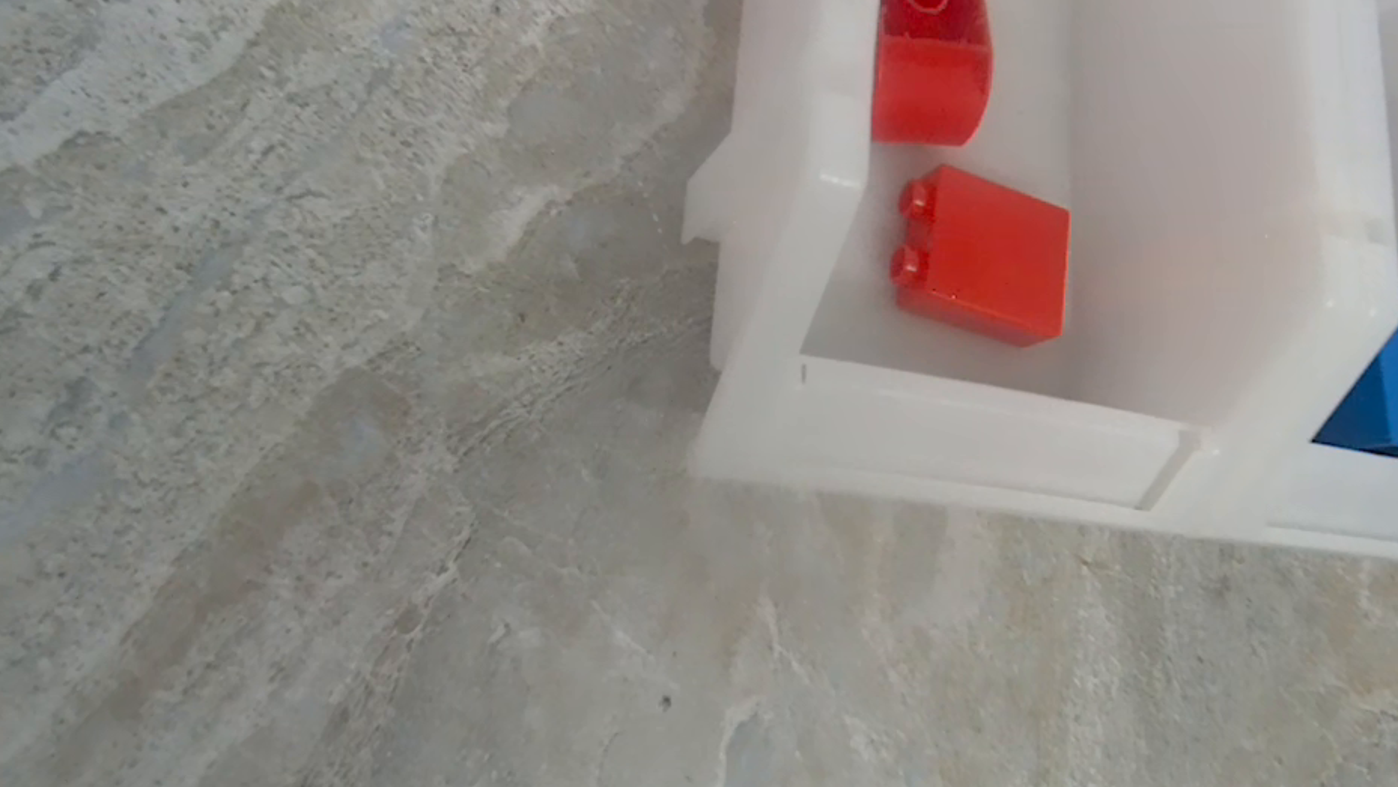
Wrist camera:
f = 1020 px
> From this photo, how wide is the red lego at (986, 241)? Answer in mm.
Approximately 42 millimetres.
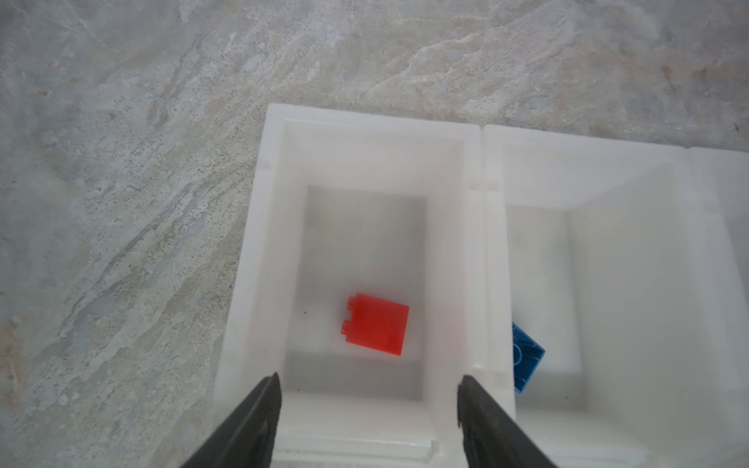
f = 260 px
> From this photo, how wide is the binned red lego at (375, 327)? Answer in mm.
Approximately 38 millimetres.
